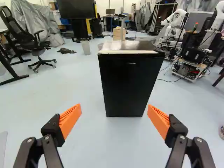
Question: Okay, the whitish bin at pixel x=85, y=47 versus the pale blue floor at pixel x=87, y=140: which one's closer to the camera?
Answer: The pale blue floor

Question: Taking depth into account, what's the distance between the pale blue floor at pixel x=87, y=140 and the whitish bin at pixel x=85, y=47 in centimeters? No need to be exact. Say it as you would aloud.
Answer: Two hundred sixty centimetres

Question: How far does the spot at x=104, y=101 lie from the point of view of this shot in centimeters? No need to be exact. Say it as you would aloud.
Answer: Eighty-seven centimetres

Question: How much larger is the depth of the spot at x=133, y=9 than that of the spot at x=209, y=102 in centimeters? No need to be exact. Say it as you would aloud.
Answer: Five hundred sixty-one centimetres

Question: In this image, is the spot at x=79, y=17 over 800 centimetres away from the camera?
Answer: No

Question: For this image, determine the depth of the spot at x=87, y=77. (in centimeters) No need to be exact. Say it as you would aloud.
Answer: One hundred seventy-two centimetres

